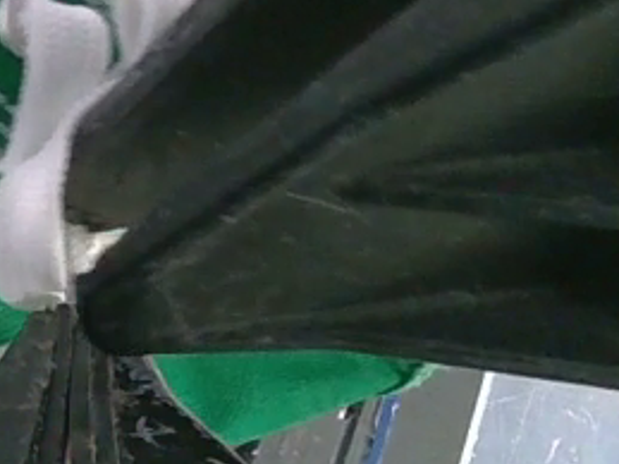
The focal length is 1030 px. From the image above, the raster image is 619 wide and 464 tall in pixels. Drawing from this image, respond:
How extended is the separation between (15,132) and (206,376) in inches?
3.46

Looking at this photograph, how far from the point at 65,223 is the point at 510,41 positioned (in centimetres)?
6.2

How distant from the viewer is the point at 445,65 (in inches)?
3.82

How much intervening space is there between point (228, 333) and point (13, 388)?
27mm

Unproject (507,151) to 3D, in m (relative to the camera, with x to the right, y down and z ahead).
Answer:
(0.019, -0.008, 0.111)

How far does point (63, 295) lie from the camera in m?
0.131

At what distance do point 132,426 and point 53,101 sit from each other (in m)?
0.048

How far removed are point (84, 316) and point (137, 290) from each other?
1.0cm

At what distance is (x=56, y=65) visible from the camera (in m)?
0.125

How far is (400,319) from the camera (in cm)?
12.4

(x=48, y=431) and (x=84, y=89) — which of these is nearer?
(x=48, y=431)

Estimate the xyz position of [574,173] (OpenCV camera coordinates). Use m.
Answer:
(0.026, -0.006, 0.111)

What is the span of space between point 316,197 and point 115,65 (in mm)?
40

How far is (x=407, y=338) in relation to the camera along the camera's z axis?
123mm

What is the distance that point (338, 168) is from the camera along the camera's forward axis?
10.5 centimetres

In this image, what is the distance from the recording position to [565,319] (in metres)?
0.127

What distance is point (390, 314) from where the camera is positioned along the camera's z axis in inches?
4.87

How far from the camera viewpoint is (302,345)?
0.122 meters

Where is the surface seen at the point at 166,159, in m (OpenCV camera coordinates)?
(-0.019, -0.010, 0.134)
